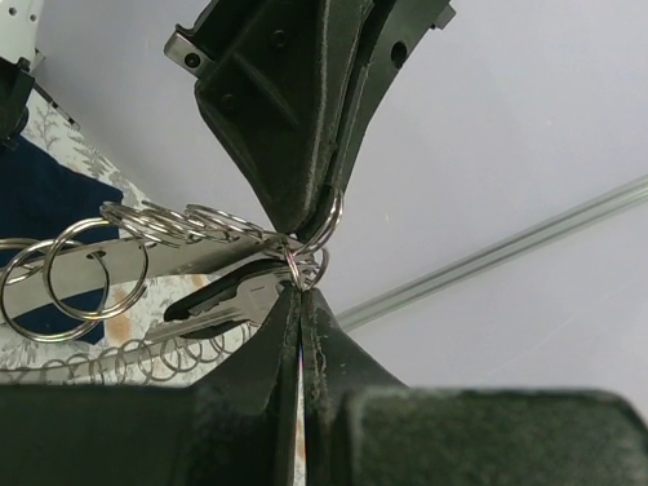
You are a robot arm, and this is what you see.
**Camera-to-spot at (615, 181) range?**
About 909 millimetres

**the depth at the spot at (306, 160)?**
About 150 millimetres

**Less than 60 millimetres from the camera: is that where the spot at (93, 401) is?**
Yes

